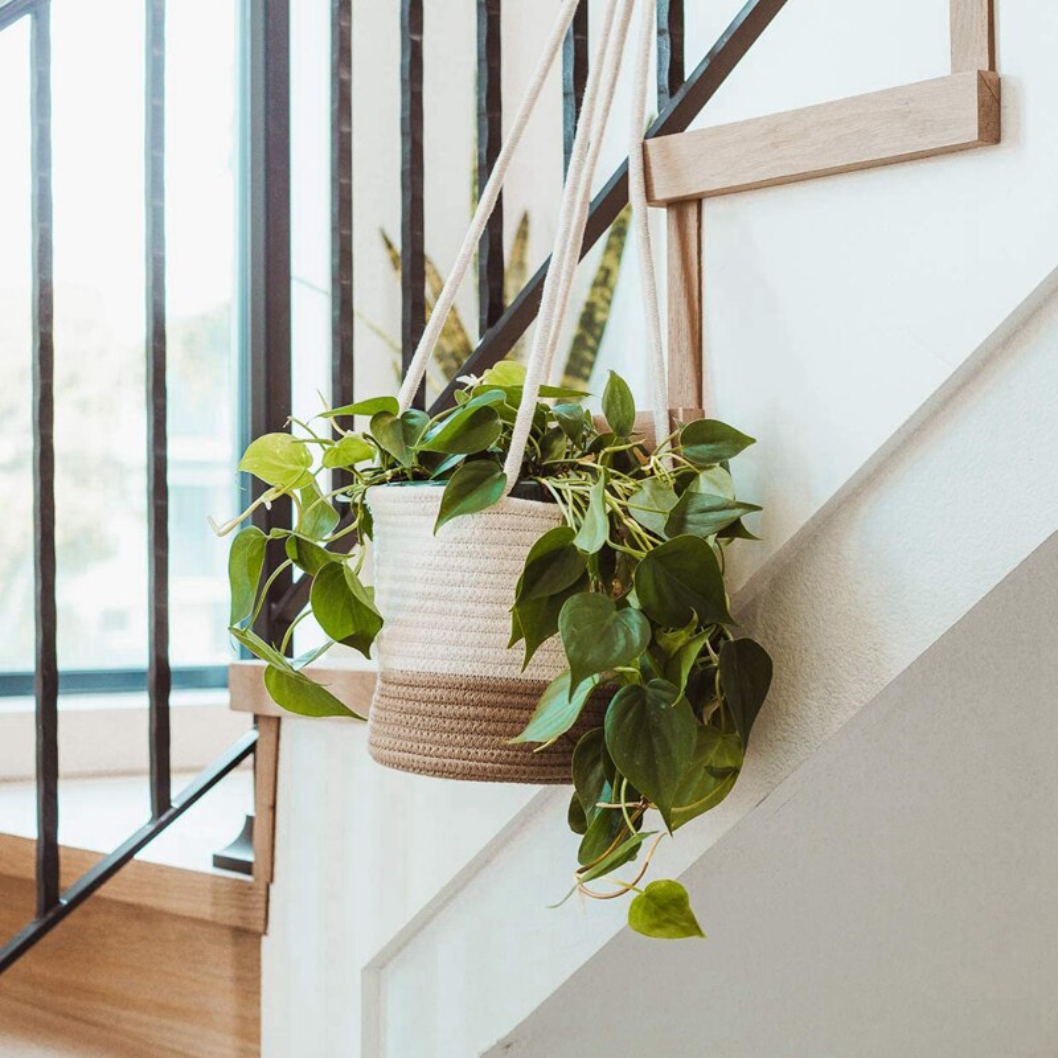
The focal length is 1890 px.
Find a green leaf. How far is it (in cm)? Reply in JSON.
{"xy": [652, 739], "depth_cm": 121.7}
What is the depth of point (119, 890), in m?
1.83
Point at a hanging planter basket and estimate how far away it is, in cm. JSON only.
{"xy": [460, 642], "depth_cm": 130.9}
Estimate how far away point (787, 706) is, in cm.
134.3
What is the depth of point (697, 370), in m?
1.42
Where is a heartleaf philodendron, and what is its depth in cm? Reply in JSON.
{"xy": [570, 587], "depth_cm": 125.4}
